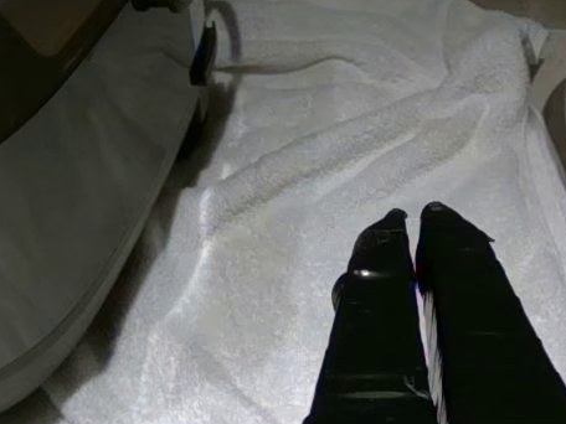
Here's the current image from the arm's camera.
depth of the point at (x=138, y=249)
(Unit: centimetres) Roughly 43.1 centimetres from the viewpoint.
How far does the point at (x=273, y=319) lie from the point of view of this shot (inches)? 15.5 inches.
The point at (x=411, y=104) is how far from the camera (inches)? About 20.2 inches from the camera.
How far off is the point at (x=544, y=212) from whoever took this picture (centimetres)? Approximately 43.8 centimetres.
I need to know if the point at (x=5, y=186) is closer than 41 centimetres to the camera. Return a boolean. true
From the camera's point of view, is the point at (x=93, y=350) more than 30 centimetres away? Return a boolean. true
